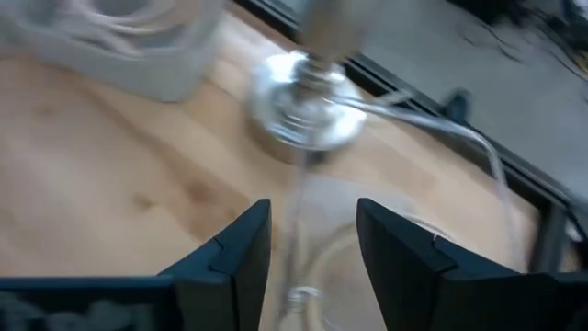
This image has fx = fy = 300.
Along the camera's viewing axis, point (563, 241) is 30cm out.
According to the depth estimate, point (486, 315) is 5cm from the camera.
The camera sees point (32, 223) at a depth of 24cm.
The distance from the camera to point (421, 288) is 7cm.
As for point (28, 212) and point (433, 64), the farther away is point (433, 64).
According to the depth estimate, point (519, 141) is 158cm from the camera.
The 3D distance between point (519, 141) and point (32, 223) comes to 196cm.
